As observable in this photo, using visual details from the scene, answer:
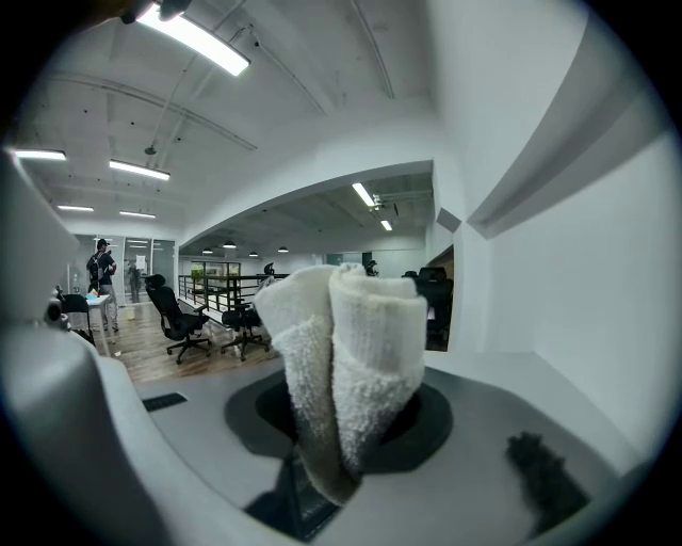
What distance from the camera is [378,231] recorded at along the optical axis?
553.0 cm

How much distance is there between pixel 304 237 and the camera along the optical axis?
5.317 m

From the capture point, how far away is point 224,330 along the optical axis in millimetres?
2590

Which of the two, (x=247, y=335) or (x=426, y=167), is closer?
(x=426, y=167)

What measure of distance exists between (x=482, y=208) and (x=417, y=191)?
2742mm

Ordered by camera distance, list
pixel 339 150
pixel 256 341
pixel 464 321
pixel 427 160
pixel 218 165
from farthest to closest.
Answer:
1. pixel 218 165
2. pixel 256 341
3. pixel 339 150
4. pixel 427 160
5. pixel 464 321

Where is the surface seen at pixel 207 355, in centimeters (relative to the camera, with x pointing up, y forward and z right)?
(-108.7, 163.0, -181.4)

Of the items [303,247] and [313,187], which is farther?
[303,247]

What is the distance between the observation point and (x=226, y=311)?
195.2cm

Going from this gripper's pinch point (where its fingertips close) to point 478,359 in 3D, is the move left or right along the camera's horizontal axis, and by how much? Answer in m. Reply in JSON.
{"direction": "right", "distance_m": 0.536}

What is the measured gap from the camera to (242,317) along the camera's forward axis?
6.197 feet

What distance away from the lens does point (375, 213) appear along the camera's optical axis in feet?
15.130

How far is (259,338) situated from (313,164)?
2.629 meters

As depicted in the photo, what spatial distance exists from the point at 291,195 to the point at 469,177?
2.036m

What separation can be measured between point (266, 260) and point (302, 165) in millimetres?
4167

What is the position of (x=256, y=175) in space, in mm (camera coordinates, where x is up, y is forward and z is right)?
(1728, 2350, -1517)

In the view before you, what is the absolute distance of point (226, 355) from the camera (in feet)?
5.652

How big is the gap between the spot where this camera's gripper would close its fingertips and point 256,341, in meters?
2.498

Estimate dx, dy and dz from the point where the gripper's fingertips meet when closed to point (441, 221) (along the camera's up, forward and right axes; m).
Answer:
(0.565, 1.262, 0.957)

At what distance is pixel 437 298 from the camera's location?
180.5cm

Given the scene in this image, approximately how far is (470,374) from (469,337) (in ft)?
2.758

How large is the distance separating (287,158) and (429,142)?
1938 millimetres

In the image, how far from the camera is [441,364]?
1.604 feet

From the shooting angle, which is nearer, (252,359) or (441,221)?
(441,221)

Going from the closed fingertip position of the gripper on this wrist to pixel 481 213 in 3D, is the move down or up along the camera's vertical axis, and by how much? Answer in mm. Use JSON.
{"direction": "up", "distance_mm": 461}

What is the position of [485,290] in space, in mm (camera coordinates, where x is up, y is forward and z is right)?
(-121, 962, 1056)

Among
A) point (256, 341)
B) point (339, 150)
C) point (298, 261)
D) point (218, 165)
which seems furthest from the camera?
point (298, 261)
